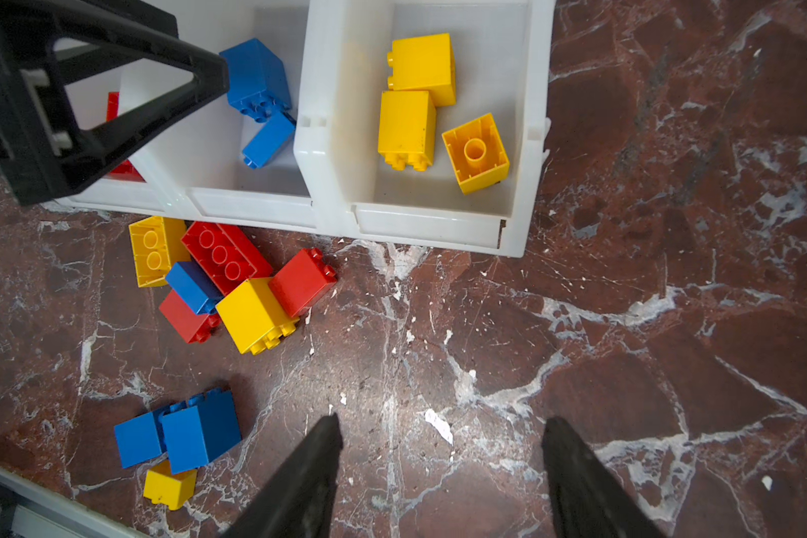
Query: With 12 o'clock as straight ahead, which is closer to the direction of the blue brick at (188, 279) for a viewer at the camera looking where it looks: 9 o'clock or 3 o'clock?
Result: 9 o'clock
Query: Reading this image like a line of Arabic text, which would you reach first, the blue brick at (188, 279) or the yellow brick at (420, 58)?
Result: the yellow brick
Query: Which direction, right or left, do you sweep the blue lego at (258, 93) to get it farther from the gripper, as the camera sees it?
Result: left
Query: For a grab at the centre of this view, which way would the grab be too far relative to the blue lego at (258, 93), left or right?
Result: right
